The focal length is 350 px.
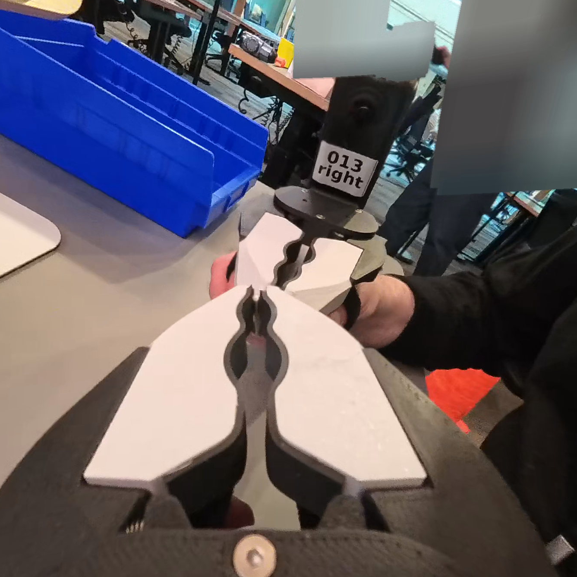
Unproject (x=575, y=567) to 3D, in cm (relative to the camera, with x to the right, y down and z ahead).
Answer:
(15.6, 15.5, 19.4)

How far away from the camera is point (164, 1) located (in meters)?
2.665

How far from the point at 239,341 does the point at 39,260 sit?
0.251 m

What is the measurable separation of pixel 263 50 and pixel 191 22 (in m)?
3.758

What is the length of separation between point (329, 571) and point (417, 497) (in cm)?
2.3

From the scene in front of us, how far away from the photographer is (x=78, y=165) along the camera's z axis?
36.4 centimetres

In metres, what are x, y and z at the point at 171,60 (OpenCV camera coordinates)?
(-1.290, -2.424, 3.876)

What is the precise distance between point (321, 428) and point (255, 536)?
1.05 inches

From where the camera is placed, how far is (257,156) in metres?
0.520

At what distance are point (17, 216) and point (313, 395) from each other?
322 millimetres

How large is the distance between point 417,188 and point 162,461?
2.395m

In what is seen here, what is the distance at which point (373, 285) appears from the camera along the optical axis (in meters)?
0.305

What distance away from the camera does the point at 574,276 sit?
0.344 meters

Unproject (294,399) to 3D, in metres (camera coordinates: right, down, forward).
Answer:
(0.001, 0.026, 0.078)

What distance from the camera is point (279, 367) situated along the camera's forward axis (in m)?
0.090

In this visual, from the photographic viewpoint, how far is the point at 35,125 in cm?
34.9

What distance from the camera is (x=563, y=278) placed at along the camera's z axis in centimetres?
35.0

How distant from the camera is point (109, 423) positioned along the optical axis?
0.067m
